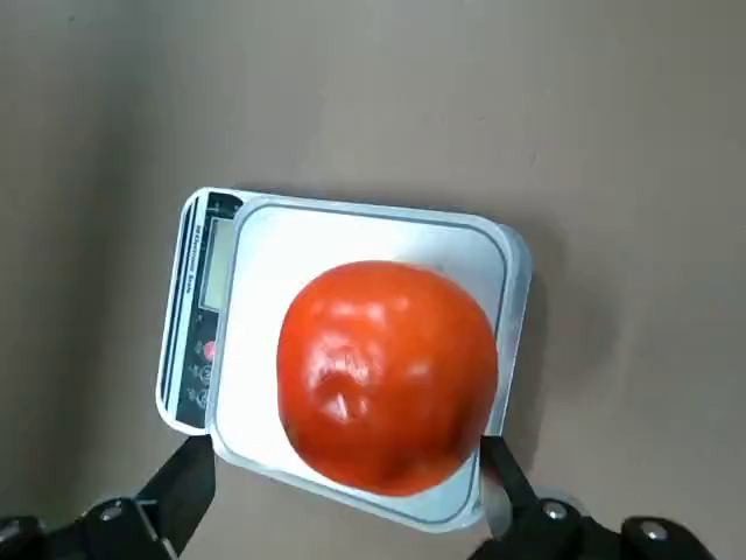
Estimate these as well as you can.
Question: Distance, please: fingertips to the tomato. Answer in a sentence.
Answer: The fingertips are 3.6cm from the tomato.

